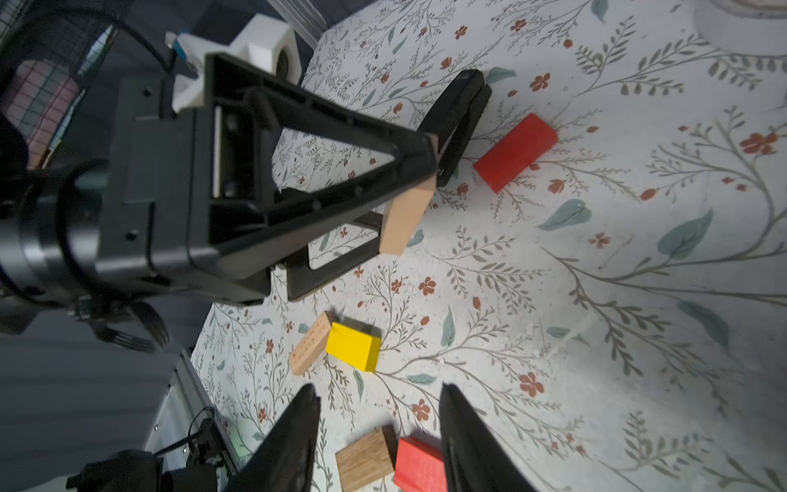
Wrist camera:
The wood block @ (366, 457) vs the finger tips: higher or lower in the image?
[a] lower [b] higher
[a]

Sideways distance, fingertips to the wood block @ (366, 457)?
Left: 1.3 cm

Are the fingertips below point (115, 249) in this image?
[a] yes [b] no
[a]

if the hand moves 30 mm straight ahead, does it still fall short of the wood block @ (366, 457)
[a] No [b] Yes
[b]

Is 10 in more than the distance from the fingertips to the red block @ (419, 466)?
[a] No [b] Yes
[b]

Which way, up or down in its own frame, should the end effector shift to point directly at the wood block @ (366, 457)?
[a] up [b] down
[b]

